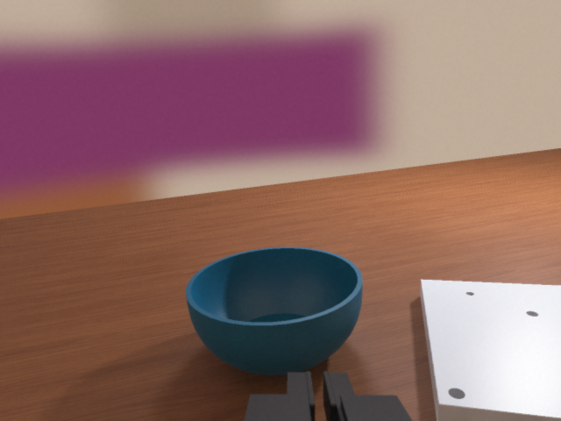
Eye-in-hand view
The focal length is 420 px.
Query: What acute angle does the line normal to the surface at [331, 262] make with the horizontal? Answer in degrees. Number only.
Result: 2
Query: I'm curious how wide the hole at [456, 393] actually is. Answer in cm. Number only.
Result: 1
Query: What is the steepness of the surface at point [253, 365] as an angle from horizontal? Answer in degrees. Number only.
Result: 62
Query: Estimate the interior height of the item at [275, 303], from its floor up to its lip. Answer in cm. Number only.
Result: 6
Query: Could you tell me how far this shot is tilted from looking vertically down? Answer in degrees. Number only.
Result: 74
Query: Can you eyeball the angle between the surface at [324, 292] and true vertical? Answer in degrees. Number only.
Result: 28
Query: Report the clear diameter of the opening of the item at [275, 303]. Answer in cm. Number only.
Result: 15
